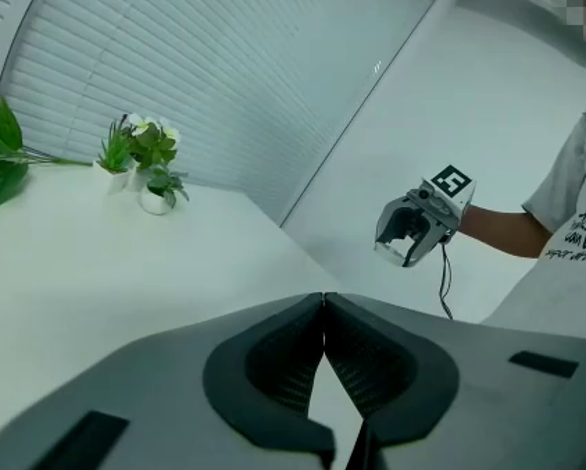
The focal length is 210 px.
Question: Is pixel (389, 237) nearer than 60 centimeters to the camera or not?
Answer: Yes.

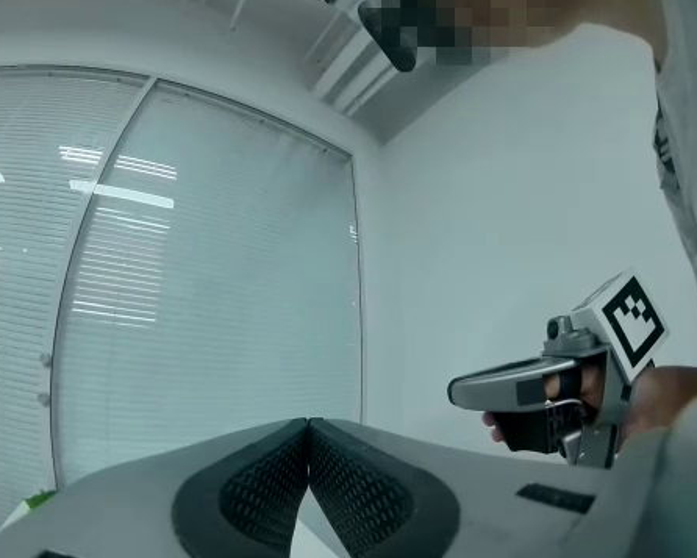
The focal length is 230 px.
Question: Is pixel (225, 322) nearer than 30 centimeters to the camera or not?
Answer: No.

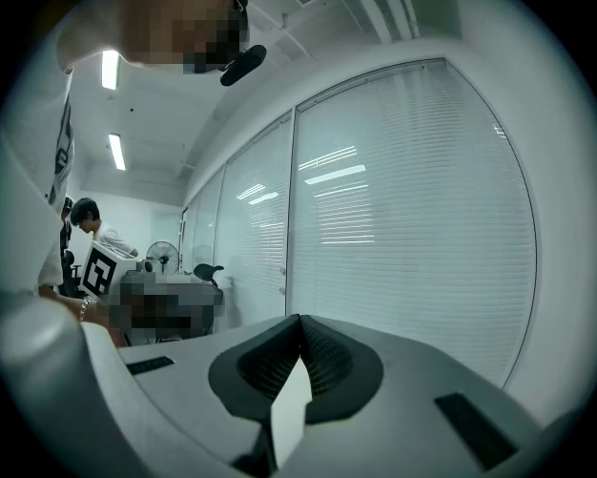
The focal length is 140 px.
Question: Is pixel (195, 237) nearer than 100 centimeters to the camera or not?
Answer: No.

